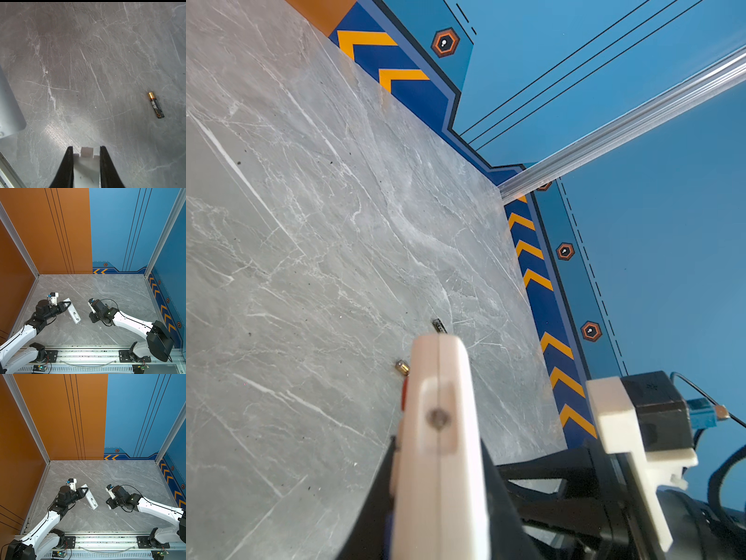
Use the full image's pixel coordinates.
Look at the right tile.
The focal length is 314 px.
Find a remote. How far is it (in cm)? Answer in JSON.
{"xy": [437, 369], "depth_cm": 7.4}
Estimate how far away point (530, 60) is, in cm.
57.2
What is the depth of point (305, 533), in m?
0.23
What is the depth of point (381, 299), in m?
0.36
